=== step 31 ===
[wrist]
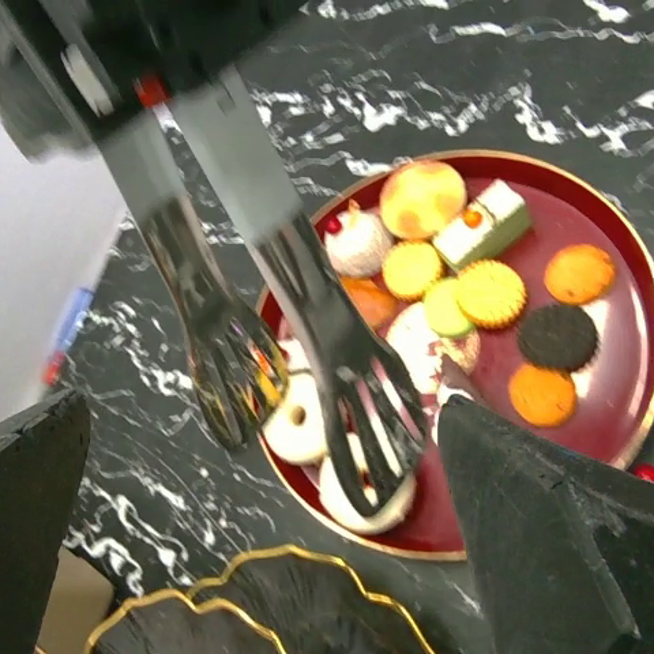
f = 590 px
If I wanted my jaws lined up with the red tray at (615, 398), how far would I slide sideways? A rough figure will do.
My estimate is 22 centimeters right.
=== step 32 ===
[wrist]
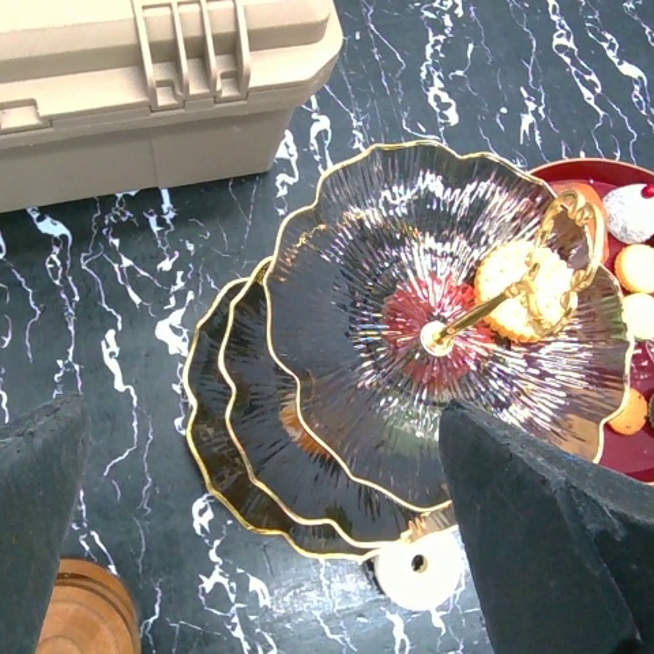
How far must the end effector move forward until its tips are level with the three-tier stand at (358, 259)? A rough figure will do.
11 centimeters along the approach axis.
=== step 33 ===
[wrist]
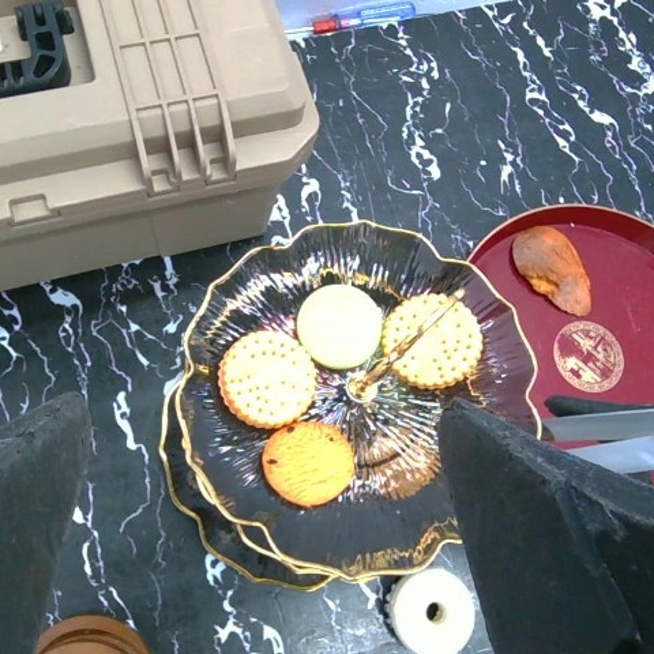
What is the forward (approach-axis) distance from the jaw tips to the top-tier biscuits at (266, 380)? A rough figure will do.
Roughly 8 centimeters.
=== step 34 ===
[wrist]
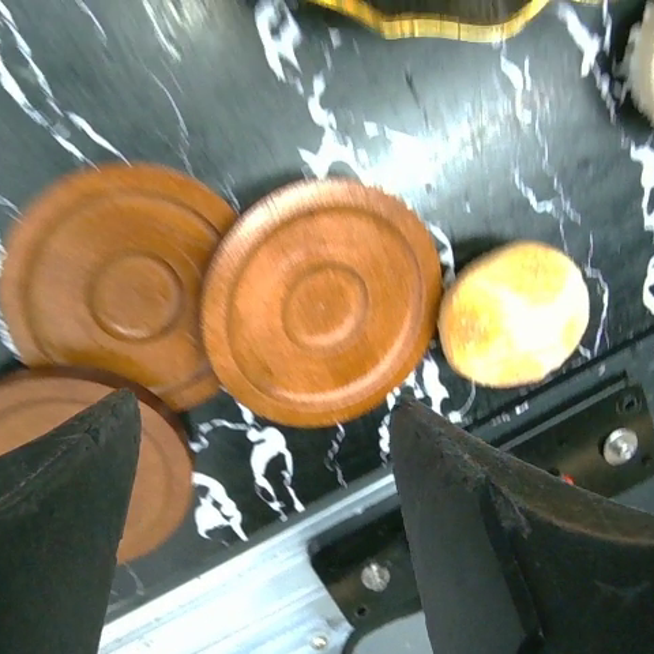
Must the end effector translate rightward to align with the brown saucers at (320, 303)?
Yes
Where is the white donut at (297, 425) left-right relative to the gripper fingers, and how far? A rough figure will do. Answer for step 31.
Close to 2 centimeters right.
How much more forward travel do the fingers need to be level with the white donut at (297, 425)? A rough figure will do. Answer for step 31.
16 centimeters more.
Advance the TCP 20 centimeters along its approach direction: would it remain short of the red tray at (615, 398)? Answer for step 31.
No
